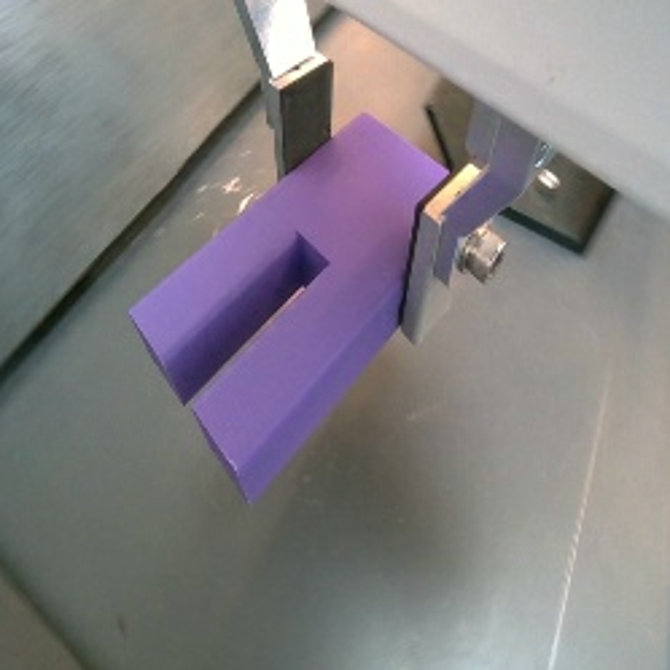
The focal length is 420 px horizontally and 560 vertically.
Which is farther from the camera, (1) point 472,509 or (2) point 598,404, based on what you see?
(2) point 598,404

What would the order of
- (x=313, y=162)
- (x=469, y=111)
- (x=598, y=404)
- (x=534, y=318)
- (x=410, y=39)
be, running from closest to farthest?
(x=410, y=39) < (x=313, y=162) < (x=598, y=404) < (x=534, y=318) < (x=469, y=111)

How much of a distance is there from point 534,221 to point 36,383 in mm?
270

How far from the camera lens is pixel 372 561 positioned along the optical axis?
0.552 ft

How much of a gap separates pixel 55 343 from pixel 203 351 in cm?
12.9

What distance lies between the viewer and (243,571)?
0.17 meters

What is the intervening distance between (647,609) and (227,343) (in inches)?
6.88

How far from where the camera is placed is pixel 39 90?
8.29 inches

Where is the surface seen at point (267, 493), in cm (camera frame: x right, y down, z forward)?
(-2.9, 5.1, 18.0)

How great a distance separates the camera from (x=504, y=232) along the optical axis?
245 millimetres

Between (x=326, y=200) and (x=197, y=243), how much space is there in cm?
12.0

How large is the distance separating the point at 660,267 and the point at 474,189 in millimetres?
194

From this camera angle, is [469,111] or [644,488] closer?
[644,488]

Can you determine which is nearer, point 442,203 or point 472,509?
point 442,203

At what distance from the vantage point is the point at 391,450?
18.8cm

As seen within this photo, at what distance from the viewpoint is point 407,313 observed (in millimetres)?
137

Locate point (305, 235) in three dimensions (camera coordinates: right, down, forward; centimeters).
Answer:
(-1.0, -2.5, 14.0)

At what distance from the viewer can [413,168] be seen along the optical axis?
0.506ft

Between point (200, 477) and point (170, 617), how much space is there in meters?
0.04

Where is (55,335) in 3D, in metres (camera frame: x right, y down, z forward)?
(-0.144, 0.000, 0.213)

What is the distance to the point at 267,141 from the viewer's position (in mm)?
279

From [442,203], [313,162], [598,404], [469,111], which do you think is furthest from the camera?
[469,111]

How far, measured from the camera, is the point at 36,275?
0.677 feet
